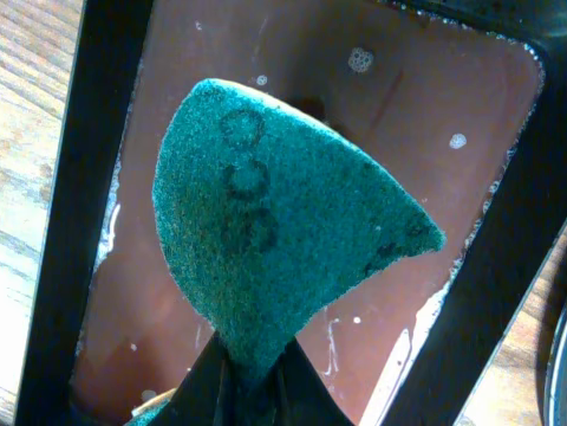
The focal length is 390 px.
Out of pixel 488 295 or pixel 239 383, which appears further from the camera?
pixel 488 295

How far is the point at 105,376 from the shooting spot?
8.29 inches

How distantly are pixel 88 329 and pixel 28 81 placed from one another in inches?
5.21

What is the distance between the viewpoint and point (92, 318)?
20.2 cm

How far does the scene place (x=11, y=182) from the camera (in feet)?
0.612

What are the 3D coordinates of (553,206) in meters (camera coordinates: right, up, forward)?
(0.106, 0.003, 0.159)

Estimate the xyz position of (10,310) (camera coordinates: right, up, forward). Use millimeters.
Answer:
(-156, -56, 205)

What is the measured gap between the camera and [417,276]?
19.3cm

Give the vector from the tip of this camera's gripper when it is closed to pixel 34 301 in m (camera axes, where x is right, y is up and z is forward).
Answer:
(-0.099, -0.004, 0.062)

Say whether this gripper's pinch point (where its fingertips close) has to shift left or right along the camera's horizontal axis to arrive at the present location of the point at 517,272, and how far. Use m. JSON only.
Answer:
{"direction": "right", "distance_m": 0.106}

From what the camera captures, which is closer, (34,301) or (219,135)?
(219,135)

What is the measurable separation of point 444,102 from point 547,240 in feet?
0.228

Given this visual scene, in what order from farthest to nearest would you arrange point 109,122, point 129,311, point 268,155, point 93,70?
point 129,311 → point 109,122 → point 93,70 → point 268,155

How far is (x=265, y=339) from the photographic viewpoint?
77 millimetres

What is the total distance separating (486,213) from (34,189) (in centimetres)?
22.2

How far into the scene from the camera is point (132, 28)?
0.520ft

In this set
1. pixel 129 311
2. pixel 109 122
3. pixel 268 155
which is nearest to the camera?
pixel 268 155

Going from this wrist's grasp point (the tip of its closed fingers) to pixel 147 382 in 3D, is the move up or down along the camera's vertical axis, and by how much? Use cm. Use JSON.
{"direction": "down", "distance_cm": 6.2}

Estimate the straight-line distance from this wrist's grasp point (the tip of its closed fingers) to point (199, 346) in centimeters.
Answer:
12.3

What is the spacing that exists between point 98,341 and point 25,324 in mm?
46

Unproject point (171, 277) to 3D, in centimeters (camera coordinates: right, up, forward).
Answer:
(-5.8, -3.3, 19.6)

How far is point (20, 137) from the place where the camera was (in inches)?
7.12

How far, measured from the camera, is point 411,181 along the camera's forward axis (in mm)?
182

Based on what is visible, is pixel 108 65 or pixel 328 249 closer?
pixel 328 249

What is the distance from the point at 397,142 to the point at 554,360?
0.139 metres

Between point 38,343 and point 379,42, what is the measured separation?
0.207m

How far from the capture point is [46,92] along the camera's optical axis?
0.176 meters
